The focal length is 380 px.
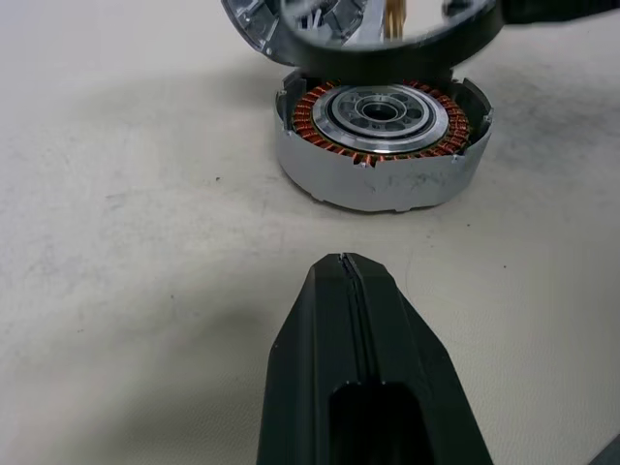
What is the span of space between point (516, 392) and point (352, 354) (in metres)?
0.075

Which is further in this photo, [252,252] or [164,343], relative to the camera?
[252,252]

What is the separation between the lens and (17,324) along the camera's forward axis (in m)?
0.124

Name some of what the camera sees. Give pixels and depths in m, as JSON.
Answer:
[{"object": "housing", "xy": [382, 139], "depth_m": 0.154}]

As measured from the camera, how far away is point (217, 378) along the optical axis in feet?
0.368

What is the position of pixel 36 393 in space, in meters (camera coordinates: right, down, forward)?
(-0.079, 0.047, 0.110)

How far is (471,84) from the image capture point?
17.6cm

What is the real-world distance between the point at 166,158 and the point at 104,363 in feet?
0.337

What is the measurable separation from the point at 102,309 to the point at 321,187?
0.090 meters

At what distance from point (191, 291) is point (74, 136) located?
124 mm

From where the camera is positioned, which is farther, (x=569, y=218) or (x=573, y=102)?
(x=573, y=102)

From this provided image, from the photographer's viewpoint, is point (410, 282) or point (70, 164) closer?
point (410, 282)

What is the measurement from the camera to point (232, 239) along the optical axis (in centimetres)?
14.9

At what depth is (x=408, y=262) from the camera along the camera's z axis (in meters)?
0.141

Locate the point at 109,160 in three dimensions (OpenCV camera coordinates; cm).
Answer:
(-9.5, -3.5, 18.2)

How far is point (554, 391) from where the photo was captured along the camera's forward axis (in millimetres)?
108

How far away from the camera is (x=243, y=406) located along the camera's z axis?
0.107 meters

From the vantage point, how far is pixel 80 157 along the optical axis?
18.4cm
